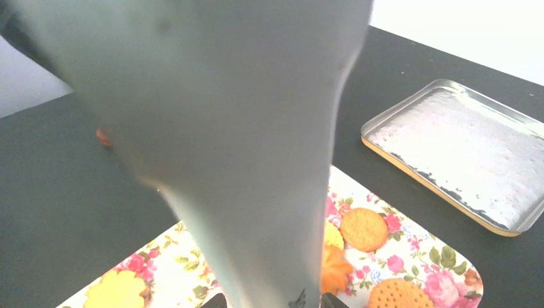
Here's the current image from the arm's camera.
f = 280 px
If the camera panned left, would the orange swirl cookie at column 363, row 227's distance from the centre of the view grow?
yes
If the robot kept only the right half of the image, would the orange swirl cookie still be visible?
yes
